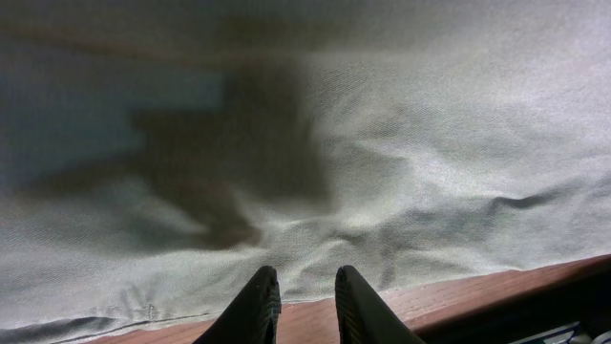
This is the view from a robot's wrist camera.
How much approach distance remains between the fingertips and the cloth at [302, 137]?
The cloth at [302, 137] lies ahead of the gripper tips, along the gripper axis, by 0.9 cm.
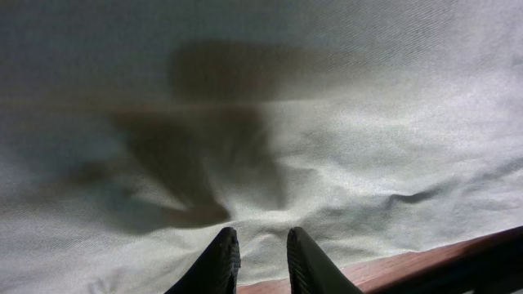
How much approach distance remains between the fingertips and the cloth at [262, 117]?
The cloth at [262, 117] lies ahead of the gripper tips, along the gripper axis, by 1.2 cm.
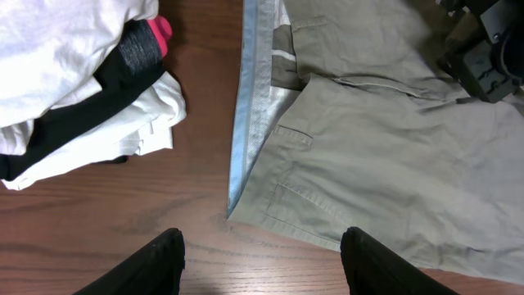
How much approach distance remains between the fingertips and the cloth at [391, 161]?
The cloth at [391, 161] lies ahead of the gripper tips, along the gripper axis, by 24.4 cm.
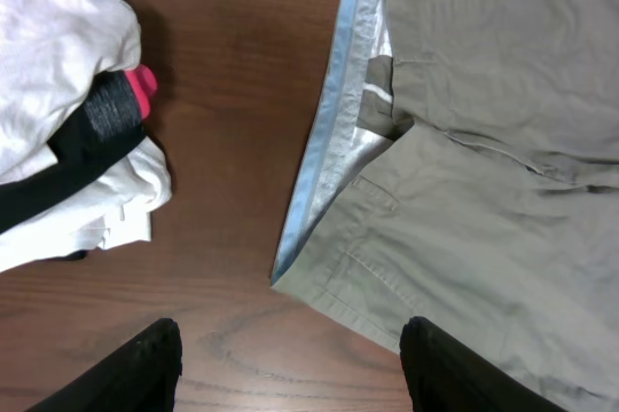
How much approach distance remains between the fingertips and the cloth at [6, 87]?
The cloth at [6, 87] lies ahead of the gripper tips, along the gripper axis, by 15.5 cm.
